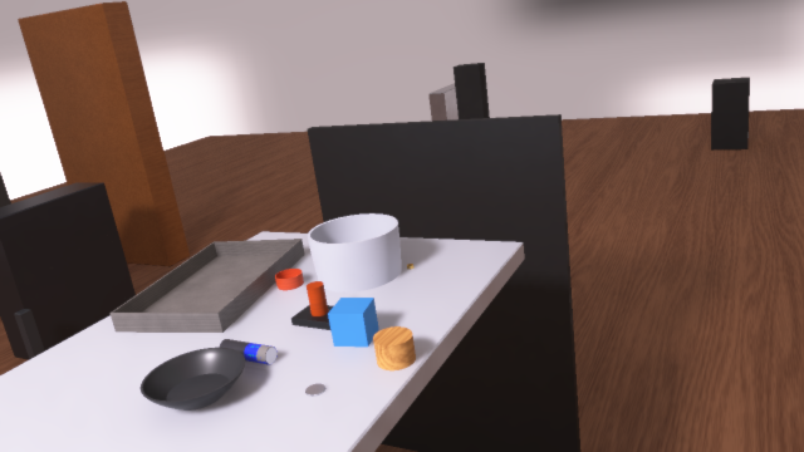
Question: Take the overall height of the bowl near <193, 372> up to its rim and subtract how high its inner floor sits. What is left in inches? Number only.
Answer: 0.8

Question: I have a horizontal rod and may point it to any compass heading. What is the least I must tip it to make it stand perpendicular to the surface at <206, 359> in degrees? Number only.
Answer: 42

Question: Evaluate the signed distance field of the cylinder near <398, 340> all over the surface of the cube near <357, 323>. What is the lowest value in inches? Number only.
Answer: 1.1

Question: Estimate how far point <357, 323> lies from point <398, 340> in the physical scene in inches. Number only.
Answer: 2.8

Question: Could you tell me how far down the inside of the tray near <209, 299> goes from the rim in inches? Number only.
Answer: 1.0

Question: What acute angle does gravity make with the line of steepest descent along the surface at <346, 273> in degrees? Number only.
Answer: 4

